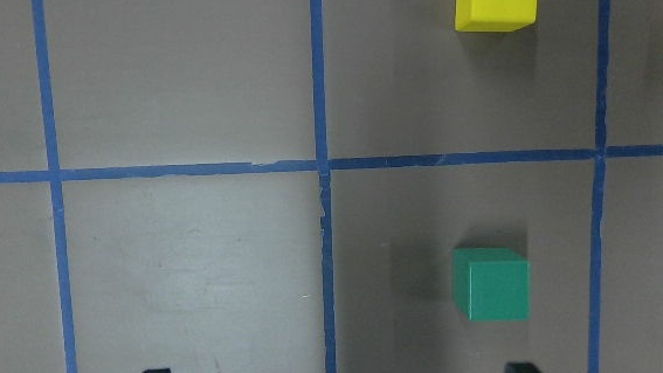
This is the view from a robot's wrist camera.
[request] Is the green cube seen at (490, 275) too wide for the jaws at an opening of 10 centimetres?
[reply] No
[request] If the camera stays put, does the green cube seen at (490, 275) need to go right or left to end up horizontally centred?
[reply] Left
